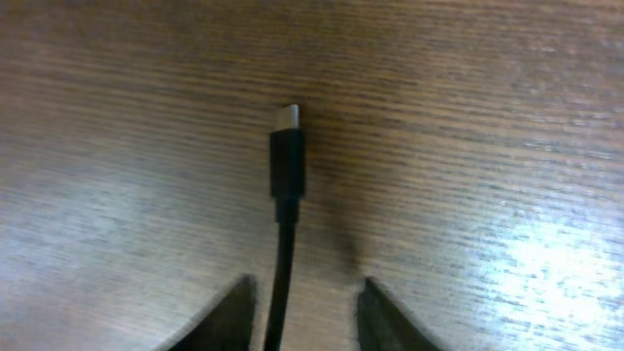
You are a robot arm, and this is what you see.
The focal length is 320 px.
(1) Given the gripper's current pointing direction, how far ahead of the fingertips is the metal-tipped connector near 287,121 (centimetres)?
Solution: Approximately 1.7 centimetres
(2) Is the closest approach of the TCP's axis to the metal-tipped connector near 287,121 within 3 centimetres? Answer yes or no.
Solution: No
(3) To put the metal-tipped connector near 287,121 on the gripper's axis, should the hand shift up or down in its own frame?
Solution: Up
